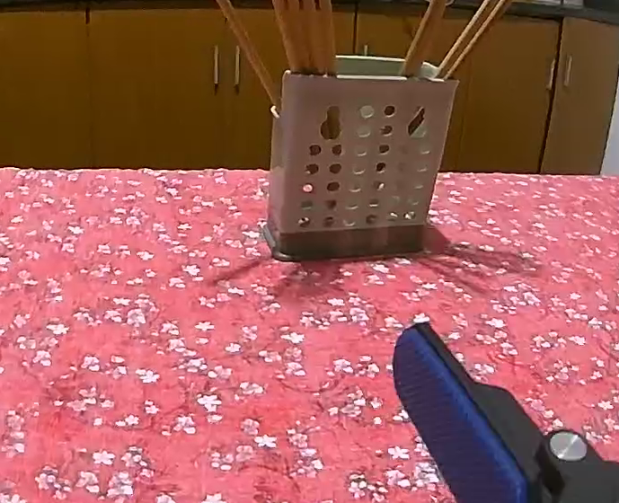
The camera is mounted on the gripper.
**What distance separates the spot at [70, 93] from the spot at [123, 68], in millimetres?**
166 millimetres

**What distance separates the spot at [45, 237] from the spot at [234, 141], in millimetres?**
1206 millimetres

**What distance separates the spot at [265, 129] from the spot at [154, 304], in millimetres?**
1286 millimetres

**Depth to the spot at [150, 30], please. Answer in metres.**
1.34 metres

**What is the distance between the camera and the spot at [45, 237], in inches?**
16 inches

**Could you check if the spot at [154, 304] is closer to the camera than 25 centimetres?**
no

